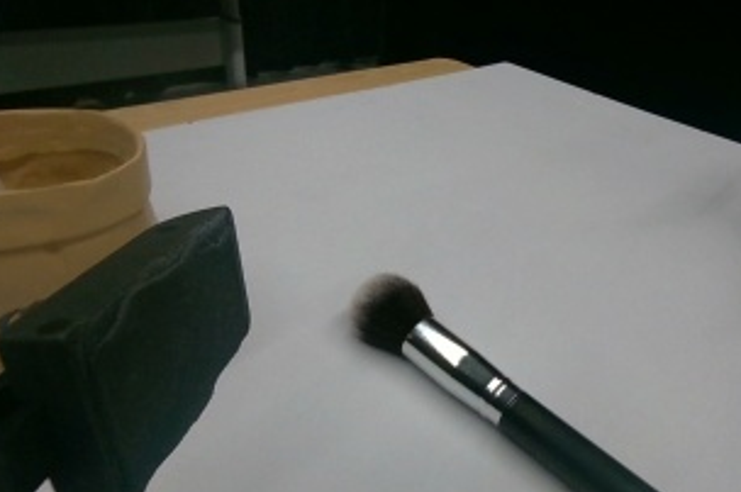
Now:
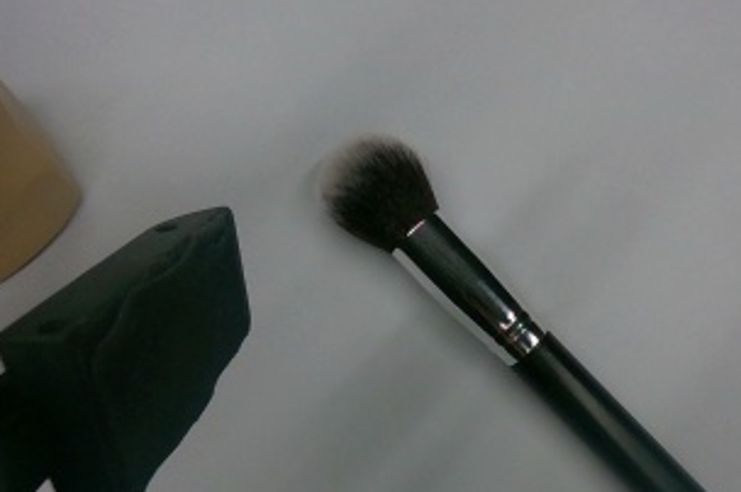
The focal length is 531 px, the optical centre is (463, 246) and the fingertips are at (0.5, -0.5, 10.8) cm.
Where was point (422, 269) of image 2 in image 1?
[422, 351]
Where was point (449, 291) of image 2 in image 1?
[443, 364]
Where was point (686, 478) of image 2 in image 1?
out of view
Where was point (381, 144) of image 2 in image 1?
[389, 276]
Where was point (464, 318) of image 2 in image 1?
[455, 385]
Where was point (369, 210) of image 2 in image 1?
[381, 321]
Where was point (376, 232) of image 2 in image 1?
[388, 336]
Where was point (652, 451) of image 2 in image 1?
[632, 480]
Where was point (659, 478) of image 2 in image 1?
out of view
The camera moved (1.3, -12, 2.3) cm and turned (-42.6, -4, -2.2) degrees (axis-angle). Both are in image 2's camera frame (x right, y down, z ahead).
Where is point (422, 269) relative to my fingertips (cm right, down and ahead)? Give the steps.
Same point in image 1: (422, 351)
Lens distortion: small
With the camera's turn undone = (422, 351) rotated by (42.6, 4, 2.2) degrees = (462, -79)
Disparity in y = -79 - 269 = -348 px
Pixels from centre = -79 - 246 = -325 px
Depth = (focal length · move down - pixels from centre · move ahead) / disparity = (531 · (-12) - (-325) · 2.3) / (-348) = (-6372 - (-747.5)) / (-348) = -5624.5 / (-348) = 16.2 cm
Right of the camera = (x - centre x) · depth / focal length = (422 - 463) · 16.2 / 531 = -1.3 cm
Down from the camera = (y - centre y) · depth / focal length = (269 - 246) · 16.2 / 531 = 0.7 cm
Offset = (right, down, depth) - fingertips = (-1.3, 0.7, 16.2) - (0.5, -0.5, 10.8) = (-1.8, 1.2, 5.4) cm
Would the fingertips close on that exact spot? no
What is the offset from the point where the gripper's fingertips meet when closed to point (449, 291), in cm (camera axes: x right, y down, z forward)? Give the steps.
Same point in image 1: (443, 364)
Lens distortion: small
With the camera's turn undone = (443, 364) rotated by (42.6, 4, 2.2) degrees = (485, -62)
Disparity in y = -62 - 291 = -353 px
Pixels from centre = -62 - 246 = -308 px
Depth = (focal length · move down - pixels from centre · move ahead) / disparity = (531 · (-12) - (-308) · 2.3) / (-353) = (-6372 - (-708.4)) / (-353) = -5663.6 / (-353) = 16.0 cm
Right of the camera = (x - centre x) · depth / focal length = (449 - 463) · 16.0 / 531 = -0.4 cm
Down from the camera = (y - centre y) · depth / focal length = (291 - 246) · 16.0 / 531 = 1.4 cm
Offset = (right, down, depth) - fingertips = (-0.4, 1.4, 16.0) - (0.5, -0.5, 10.8) = (-0.9, 1.9, 5.2) cm
Would the fingertips close on that exact spot? no
